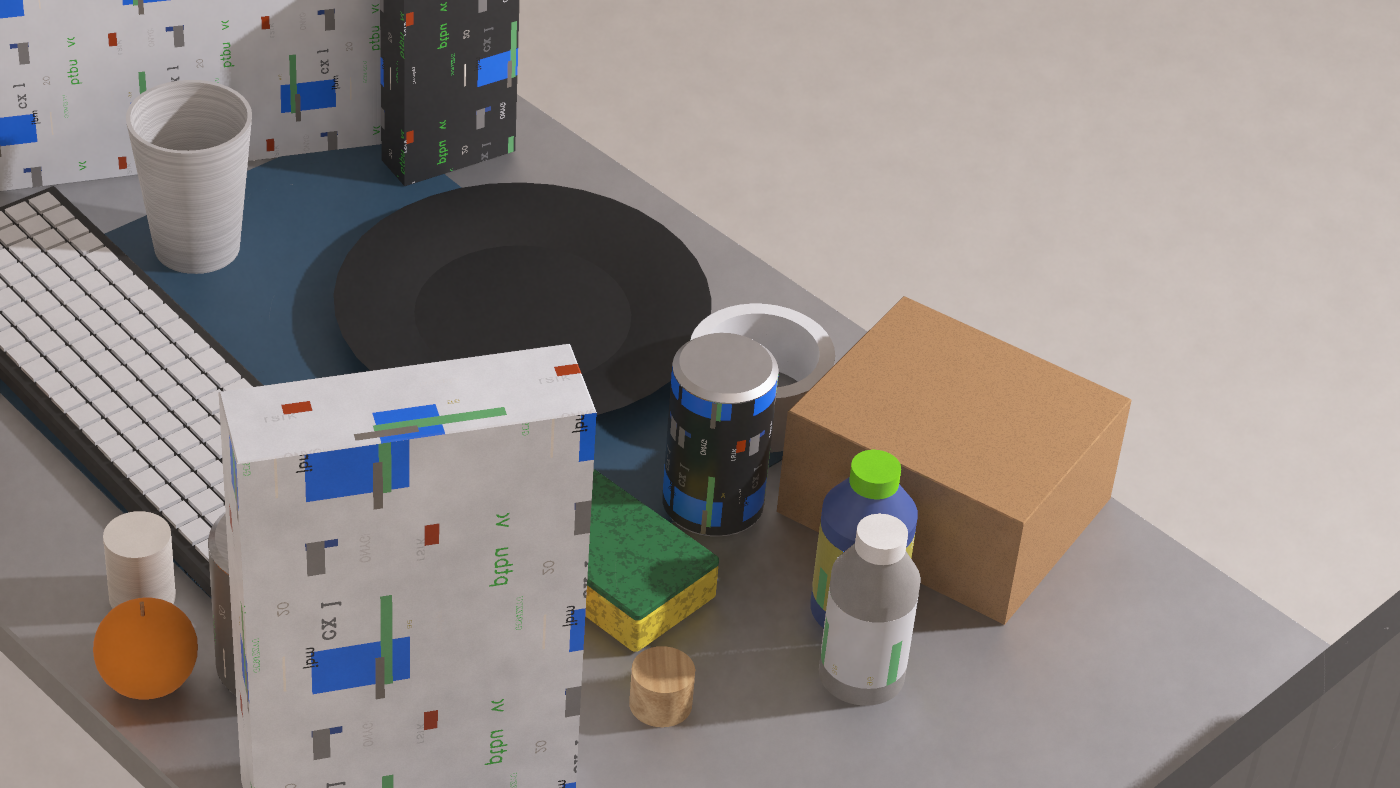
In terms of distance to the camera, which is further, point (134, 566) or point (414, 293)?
point (414, 293)

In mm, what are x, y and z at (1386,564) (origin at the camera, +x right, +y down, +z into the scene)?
(714, 177, 3054)

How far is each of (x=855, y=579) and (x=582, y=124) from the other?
188.3 cm

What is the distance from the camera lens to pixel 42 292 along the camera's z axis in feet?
6.55

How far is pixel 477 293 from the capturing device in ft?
6.70

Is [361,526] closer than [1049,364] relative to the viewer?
Yes

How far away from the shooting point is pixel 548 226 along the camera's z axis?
2095 millimetres

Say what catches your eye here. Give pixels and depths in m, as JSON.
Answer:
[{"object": "bottle", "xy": [870, 614], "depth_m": 1.729}, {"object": "can", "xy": [719, 434], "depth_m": 1.817}]

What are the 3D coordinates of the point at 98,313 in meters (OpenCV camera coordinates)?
(-0.405, -0.054, 1.980)

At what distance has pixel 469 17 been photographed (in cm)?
206.9

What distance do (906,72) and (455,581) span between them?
2.20 meters

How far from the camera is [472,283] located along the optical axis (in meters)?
2.05

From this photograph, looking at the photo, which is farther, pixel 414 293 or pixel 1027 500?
pixel 414 293

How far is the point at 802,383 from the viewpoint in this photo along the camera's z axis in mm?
1925

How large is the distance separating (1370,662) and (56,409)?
0.85m

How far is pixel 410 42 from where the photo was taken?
2053mm

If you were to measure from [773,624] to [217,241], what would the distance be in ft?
1.63

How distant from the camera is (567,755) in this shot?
5.527ft
